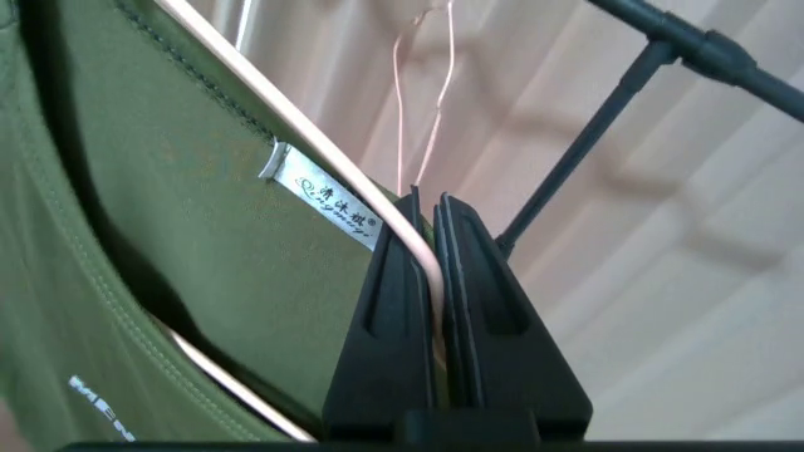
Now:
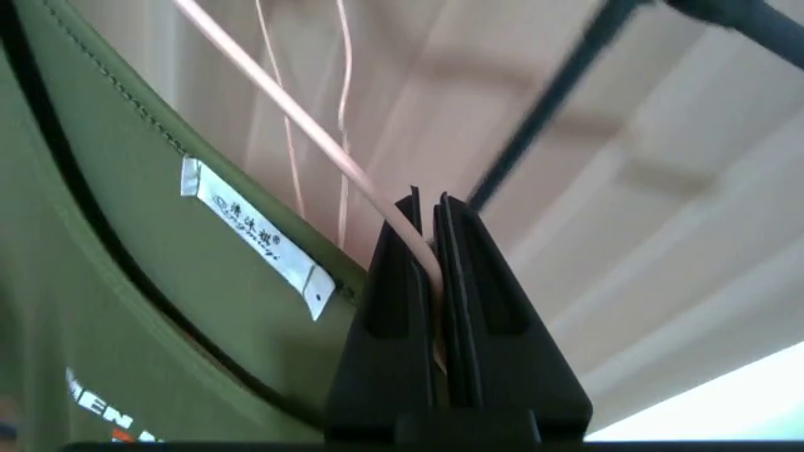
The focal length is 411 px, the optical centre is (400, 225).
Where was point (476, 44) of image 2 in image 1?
[552, 108]
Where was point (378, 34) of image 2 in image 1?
[474, 93]
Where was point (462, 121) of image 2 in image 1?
[535, 172]
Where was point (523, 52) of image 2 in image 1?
[592, 118]
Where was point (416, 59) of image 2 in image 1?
[501, 115]
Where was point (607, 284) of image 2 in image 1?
[666, 357]
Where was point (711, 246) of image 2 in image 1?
[783, 332]
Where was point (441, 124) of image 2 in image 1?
[516, 173]
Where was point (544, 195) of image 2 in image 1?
[606, 255]
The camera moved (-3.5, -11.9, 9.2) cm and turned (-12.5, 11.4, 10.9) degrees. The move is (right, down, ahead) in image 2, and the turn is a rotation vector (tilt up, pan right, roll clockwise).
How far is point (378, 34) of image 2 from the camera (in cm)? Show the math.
In image 1: (474, 93)
Lens distortion: small
With the camera's turn undone = (474, 93) rotated by (12.5, -11.4, -10.9) degrees = (357, -18)
Shift in y = -18 - 34 = -52 px
Pixels from centre = -18 - 225 = -243 px
Depth = (focal length × move down - pixels from centre × move ahead) / shift = (411 × (-11.9) - (-243) × 9.2) / (-52) = (-4890.9 - (-2235.6)) / (-52) = -2655.3 / (-52) = 51.1 cm
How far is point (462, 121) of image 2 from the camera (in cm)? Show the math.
In image 1: (535, 172)
Lens distortion: small
With the camera's turn undone = (535, 172) rotated by (12.5, -11.4, -10.9) degrees = (433, 63)
Shift in y = 63 - 121 = -58 px
Pixels from centre = 63 - 225 = -162 px
Depth = (focal length × move down - pixels from centre × move ahead) / shift = (411 × (-11.9) - (-162) × 9.2) / (-58) = (-4890.9 - (-1490.4)) / (-58) = -3400.5 / (-58) = 58.6 cm
